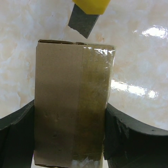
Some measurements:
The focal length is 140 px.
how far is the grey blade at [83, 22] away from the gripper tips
8.5 cm
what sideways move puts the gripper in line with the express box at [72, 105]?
0.4 cm right
